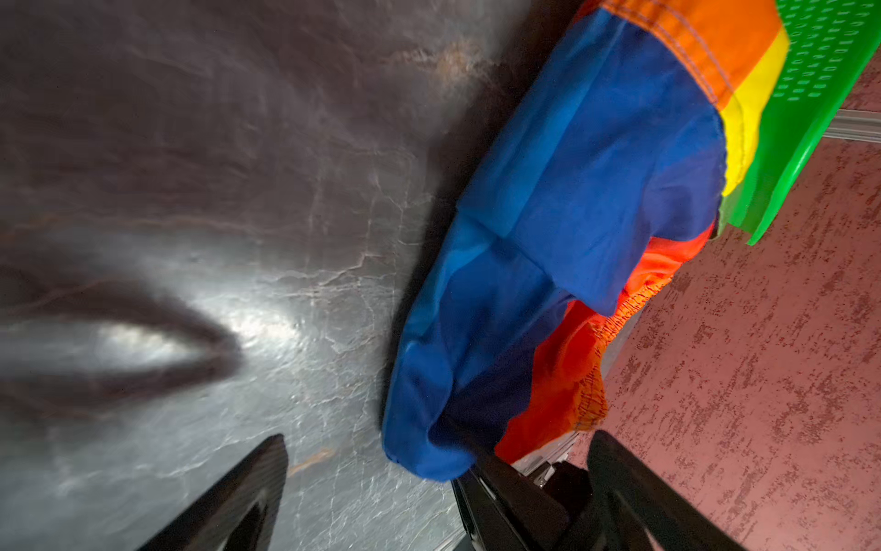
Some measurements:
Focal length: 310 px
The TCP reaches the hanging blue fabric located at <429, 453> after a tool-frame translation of 0.1 inches left, 1.8 inches down and 1.2 inches forward.
